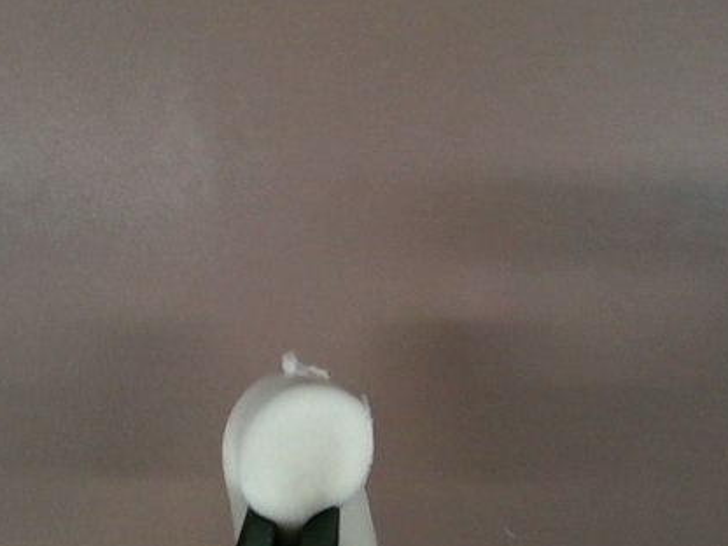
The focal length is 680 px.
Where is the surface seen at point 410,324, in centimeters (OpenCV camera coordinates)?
(1.8, 2.0, 26.3)

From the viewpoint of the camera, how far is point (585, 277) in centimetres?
26.1

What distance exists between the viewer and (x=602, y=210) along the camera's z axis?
25.8 centimetres

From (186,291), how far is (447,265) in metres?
0.101

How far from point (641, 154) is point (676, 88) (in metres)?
0.026

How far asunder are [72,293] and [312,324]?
0.095m

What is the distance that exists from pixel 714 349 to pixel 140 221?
0.226 m

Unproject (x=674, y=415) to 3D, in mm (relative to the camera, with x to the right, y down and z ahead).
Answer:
(121, 56, 267)

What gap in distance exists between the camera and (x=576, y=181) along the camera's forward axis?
25.6 centimetres

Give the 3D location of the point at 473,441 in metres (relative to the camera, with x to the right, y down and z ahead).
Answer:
(0.043, 0.067, 0.268)

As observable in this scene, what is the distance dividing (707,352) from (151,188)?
222 millimetres

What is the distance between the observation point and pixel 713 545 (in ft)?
0.897

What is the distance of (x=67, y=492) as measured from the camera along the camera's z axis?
0.887 feet

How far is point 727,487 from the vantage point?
27.1 cm

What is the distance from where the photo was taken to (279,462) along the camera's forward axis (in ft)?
0.470

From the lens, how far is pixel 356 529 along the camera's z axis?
0.149m

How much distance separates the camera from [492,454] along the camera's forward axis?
269mm

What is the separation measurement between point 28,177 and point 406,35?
0.152 metres
